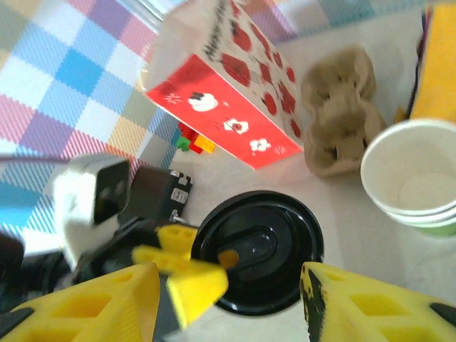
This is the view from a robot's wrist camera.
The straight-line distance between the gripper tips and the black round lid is 11.2 centimetres.
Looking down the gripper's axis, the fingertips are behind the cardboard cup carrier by 32.7 centimetres.
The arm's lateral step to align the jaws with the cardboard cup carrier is 16.5 centimetres right.
